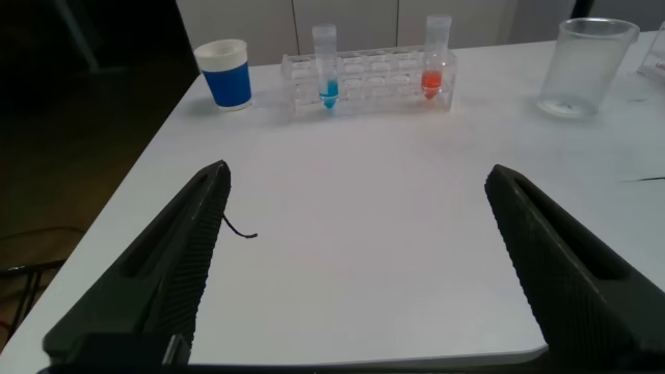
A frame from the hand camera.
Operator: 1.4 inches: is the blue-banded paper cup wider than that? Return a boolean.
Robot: True
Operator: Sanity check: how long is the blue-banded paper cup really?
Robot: 4.2 inches.
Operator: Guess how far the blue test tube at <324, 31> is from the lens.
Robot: 17.2 inches.
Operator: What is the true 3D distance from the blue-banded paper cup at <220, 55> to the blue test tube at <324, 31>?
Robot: 6.0 inches.
